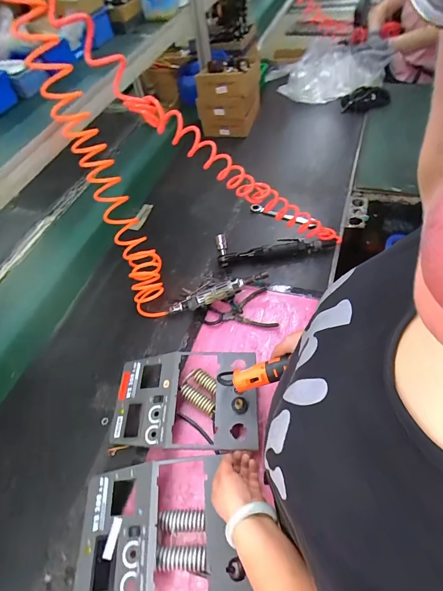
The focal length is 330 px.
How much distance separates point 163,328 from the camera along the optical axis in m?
0.865

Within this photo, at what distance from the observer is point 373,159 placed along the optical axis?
1.089 metres

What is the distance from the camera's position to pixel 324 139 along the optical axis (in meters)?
1.313

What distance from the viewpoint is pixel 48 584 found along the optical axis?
22.98 inches

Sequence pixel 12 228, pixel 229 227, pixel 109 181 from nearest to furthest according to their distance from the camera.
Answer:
pixel 109 181 → pixel 229 227 → pixel 12 228

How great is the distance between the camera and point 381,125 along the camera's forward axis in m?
1.164

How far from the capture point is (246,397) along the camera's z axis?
66.3 centimetres

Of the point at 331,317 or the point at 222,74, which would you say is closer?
the point at 331,317

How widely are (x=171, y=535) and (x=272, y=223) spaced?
79.5cm

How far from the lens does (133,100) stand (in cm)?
60.7

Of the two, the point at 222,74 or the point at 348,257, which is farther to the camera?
the point at 348,257

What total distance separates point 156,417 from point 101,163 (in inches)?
23.37

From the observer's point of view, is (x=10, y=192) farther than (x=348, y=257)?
No

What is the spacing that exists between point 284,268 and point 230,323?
0.230m

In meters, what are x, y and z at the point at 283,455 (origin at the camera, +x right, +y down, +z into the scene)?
(0.048, 0.122, 0.251)

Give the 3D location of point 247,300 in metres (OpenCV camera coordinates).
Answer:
(0.069, 0.014, 0.871)

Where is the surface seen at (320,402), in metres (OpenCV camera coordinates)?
(0.075, 0.081, 0.249)

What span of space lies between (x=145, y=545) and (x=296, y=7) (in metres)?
2.326

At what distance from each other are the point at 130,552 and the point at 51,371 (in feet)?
1.517

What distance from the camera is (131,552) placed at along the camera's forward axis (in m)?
0.540

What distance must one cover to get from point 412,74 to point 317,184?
0.765 meters

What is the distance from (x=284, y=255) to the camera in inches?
36.75

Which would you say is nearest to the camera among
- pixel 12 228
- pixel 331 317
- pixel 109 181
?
pixel 331 317
